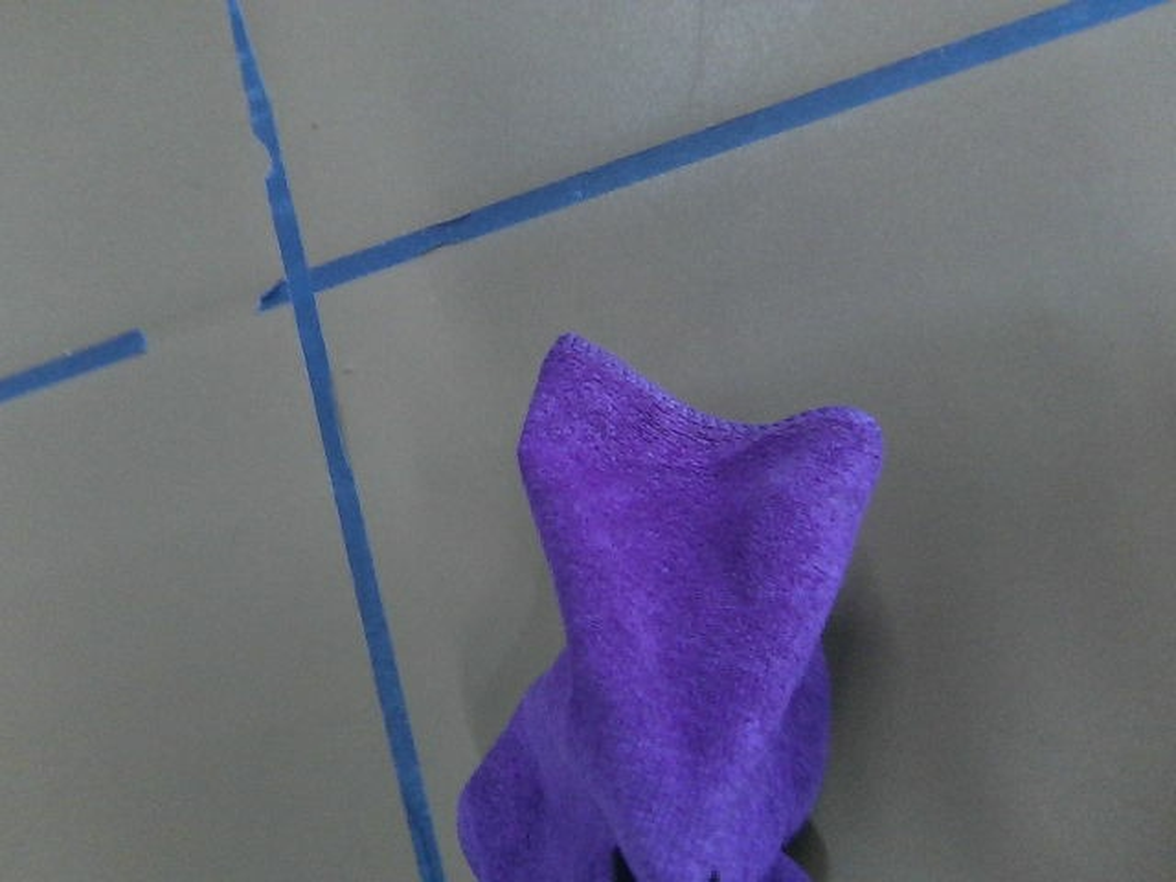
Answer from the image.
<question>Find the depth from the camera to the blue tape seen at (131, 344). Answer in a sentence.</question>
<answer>Its depth is about 34.2 centimetres.</answer>
